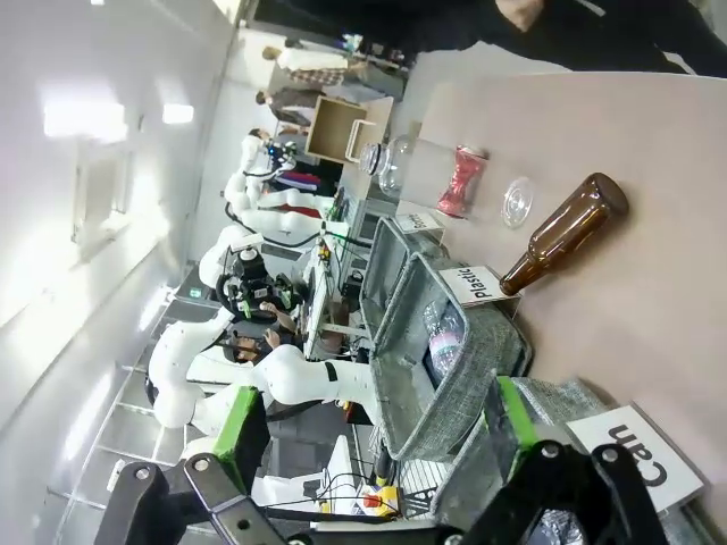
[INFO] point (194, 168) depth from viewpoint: 510 centimetres
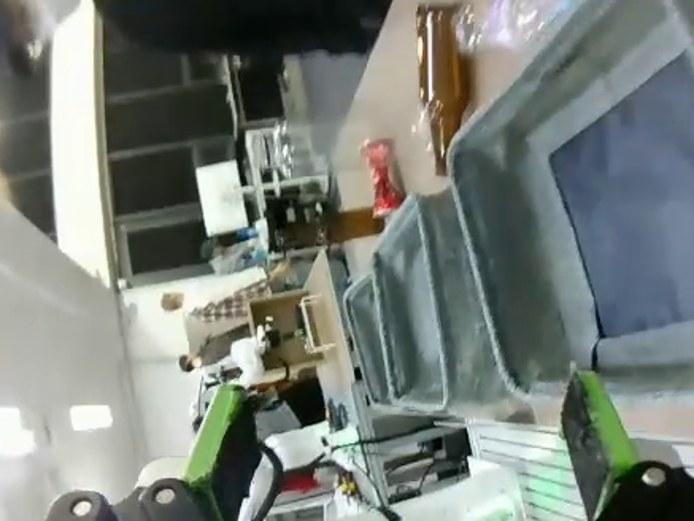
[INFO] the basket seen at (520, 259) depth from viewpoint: 48 centimetres
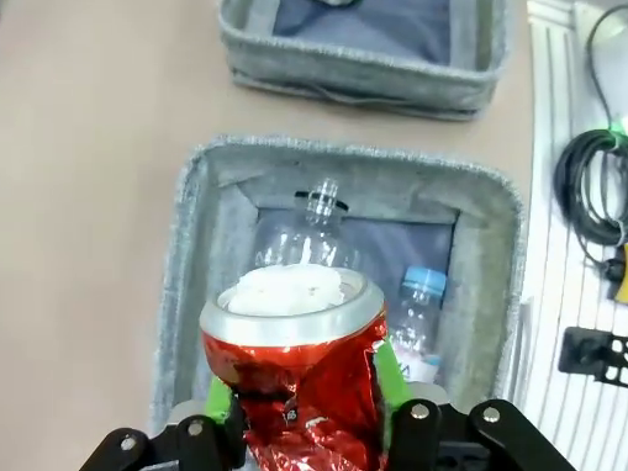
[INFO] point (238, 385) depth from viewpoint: 11 centimetres
